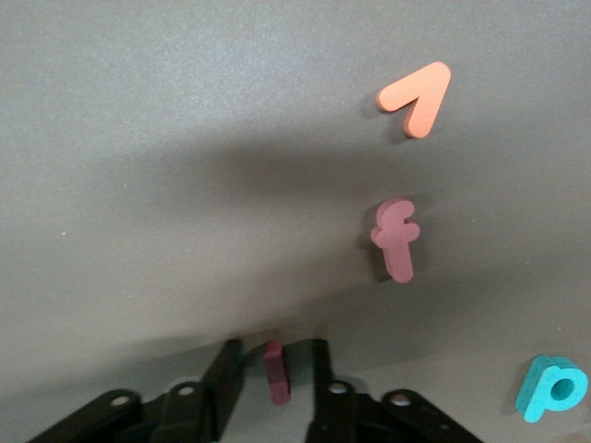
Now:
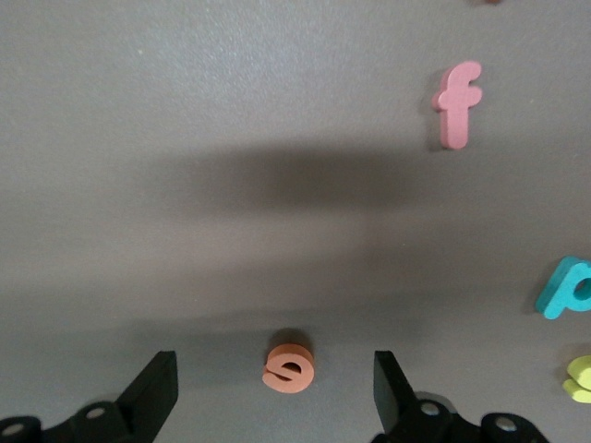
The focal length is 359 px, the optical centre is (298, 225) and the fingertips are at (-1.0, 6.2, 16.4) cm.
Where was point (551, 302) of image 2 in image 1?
[530, 406]
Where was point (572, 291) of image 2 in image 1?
[548, 393]
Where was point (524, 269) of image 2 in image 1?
[497, 375]
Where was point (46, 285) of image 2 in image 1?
out of view
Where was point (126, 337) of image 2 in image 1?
out of view
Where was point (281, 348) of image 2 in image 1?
out of view
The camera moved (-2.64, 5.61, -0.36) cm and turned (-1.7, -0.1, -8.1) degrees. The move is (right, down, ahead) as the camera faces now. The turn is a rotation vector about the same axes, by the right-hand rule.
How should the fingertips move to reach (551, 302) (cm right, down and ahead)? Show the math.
Same point in image 1: (530, 406)
Lens distortion: small
With the camera's turn undone = (530, 406) rotated by (1.7, 0.1, 8.1) degrees = (501, 423)
Disparity in y = 423 - 302 = 121 px
Pixels from centre = 423 - 225 = 198 px
Depth = (focal length · move down - pixels from centre · move ahead) / disparity = (359 · 5.61 - 198 · (-0.36)) / 121 = (2013.99 - (-71.28)) / 121 = 2085.27 / 121 = 17.2 cm
Right of the camera ≈ 12.3 cm
Down from the camera ≈ 3.7 cm
Offset = (right, down, depth) - fingertips = (12.3, 3.7, 17.2) - (-1.0, 6.2, 16.4) = (13.3, -2.5, 0.8) cm
Would closing now pinch that exact spot? no
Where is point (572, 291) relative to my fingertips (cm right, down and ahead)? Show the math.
Same point in image 1: (548, 393)
Lens distortion: small
With the camera's turn undone = (548, 393) rotated by (1.7, 0.1, 8.1) degrees = (520, 413)
Disparity in y = 413 - 291 = 122 px
Pixels from centre = 413 - 225 = 188 px
Depth = (focal length · move down - pixels from centre · move ahead) / disparity = (359 · 5.61 - 188 · (-0.36)) / 122 = (2013.99 - (-67.68)) / 122 = 2081.67 / 122 = 17.1 cm
Right of the camera = (x - centre x) · depth / focal length = (572 - 298) · 17.1 / 359 = 13.1 cm
Down from the camera = (y - centre y) · depth / focal length = (291 - 225) · 17.1 / 359 = 3.1 cm
Offset = (right, down, depth) - fingertips = (13.1, 3.1, 17.1) - (-1.0, 6.2, 16.4) = (14.1, -3.1, 0.7) cm
Would closing now pinch that exact spot? no
